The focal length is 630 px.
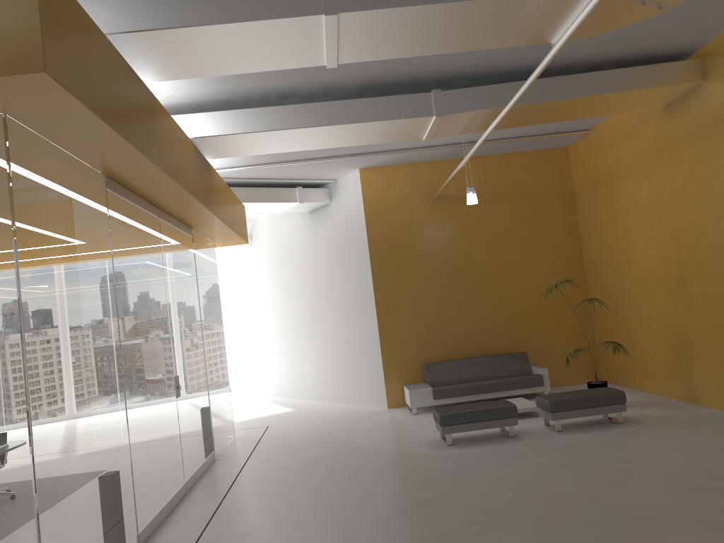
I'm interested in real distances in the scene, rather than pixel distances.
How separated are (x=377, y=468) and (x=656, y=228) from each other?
17.7 ft

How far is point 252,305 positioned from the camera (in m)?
16.5

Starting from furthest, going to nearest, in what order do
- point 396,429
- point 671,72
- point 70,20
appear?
point 396,429 > point 671,72 > point 70,20

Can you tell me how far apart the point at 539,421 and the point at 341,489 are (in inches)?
140

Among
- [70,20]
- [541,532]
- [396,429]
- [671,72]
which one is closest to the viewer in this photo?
[70,20]

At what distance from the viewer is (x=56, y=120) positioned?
163 inches

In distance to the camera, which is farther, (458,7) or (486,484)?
(486,484)

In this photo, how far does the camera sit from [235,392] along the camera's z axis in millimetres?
17755

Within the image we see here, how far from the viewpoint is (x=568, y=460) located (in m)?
6.58

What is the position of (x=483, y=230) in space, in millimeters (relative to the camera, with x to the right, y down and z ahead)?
(2289, -767, 11834)

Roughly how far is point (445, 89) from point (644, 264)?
427 cm

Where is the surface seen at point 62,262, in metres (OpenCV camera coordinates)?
(-2.15, -0.06, 4.51)

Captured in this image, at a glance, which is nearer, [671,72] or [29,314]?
[29,314]

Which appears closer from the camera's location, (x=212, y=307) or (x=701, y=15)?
(x=701, y=15)

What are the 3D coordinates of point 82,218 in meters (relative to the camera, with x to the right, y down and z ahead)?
(-2.22, -0.42, 4.98)

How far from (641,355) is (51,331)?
29.0 feet

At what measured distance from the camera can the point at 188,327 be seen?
8.15m

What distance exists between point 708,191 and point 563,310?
4354mm

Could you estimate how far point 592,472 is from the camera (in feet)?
19.9

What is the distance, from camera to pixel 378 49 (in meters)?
5.62

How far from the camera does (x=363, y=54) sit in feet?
18.7

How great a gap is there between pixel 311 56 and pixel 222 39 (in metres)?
0.87

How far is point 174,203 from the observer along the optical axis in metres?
7.20
